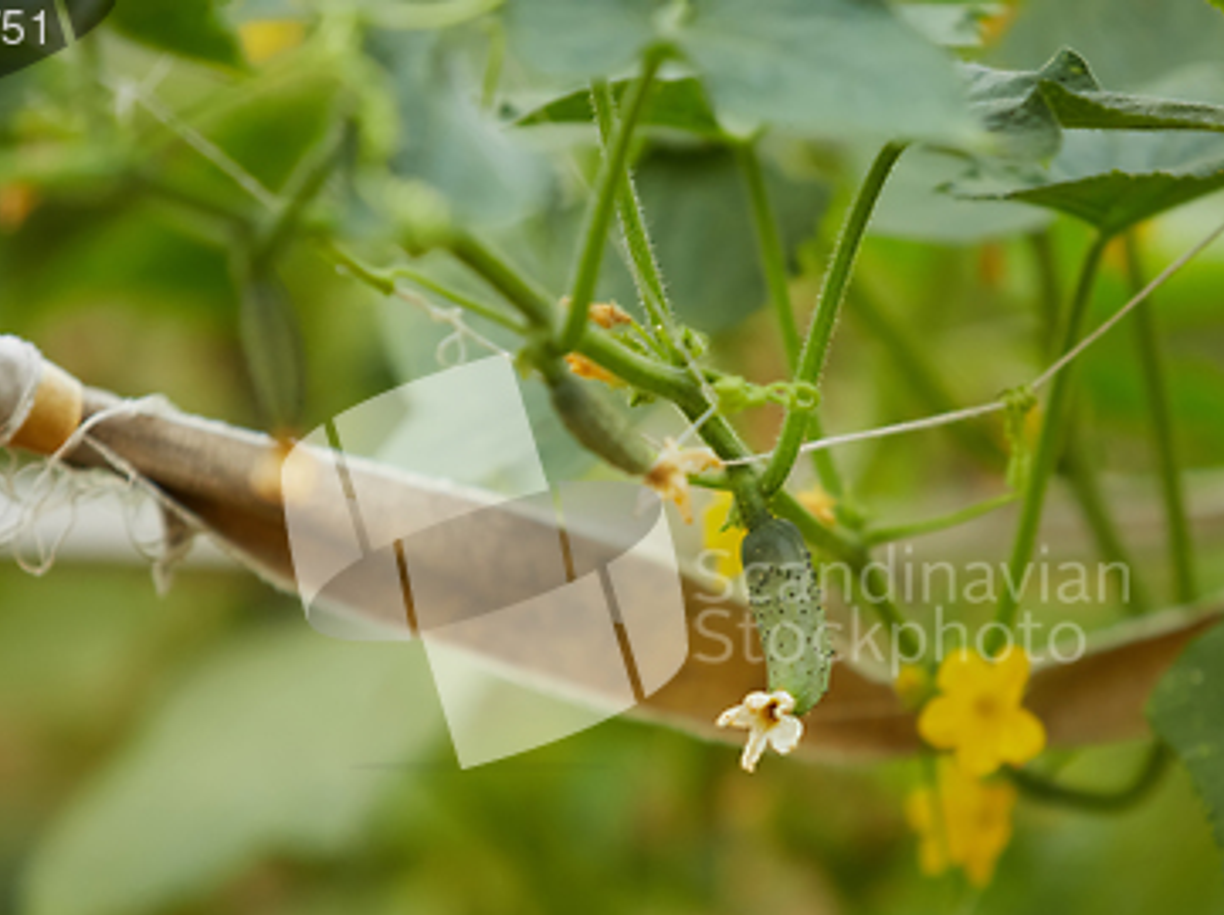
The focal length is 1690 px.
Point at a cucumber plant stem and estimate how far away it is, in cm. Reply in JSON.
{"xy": [1049, 442], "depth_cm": 44.9}
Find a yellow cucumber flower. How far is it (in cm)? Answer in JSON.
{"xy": [981, 713], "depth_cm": 44.7}
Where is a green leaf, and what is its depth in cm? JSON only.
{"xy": [1198, 154], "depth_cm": 43.8}
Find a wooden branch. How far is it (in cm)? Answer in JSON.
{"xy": [703, 686], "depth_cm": 44.0}
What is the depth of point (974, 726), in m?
0.447
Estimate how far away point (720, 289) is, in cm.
53.9
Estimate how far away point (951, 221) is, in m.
0.532
